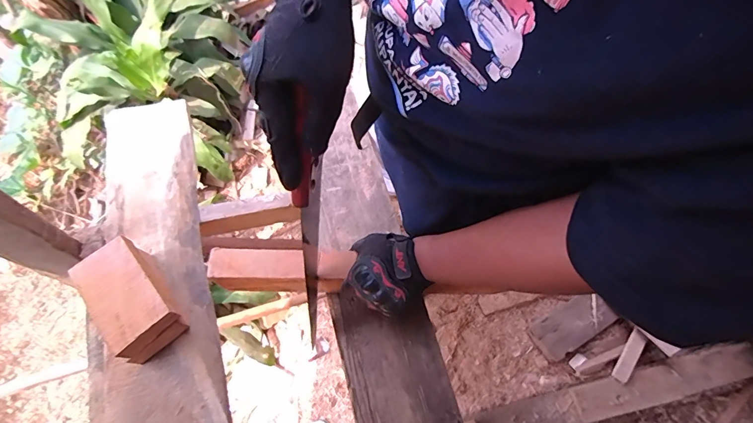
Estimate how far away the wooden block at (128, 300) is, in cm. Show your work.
Endpoints: (100, 248), (158, 352)
Actual span ~ 18.1 cm
Span in pixels = sqrt((158 - 100)**2 + (352 - 248)**2) = 119 px
Focal length ~ 400 px
Depth = focal length * actual span / span in pixels = 400 * 18.1 / 119 = 60.8 cm
